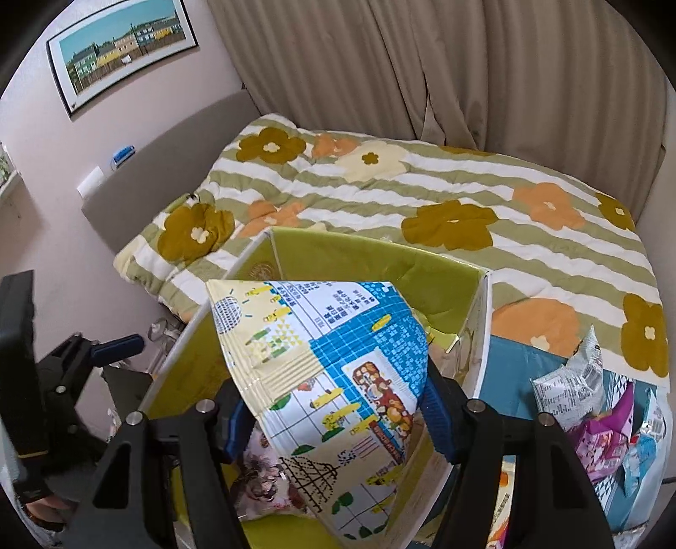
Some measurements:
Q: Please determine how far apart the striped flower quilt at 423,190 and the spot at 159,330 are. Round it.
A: Straight line: 47 in.
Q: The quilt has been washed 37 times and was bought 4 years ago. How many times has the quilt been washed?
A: The quilt has been washed 37 times.
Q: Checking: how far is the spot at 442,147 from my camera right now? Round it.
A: 35 in from the camera.
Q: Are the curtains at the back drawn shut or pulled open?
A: Drawn shut
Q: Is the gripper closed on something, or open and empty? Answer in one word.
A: Closed
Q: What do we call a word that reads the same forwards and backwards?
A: A word that reads the same in both directions is called a palindrome.
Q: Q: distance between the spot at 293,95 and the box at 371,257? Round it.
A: 51 in or so.
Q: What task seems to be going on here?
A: Colourful snack-like packets seem to be being moved into or out of a box.
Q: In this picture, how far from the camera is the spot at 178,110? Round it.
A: 33 in, roughly.
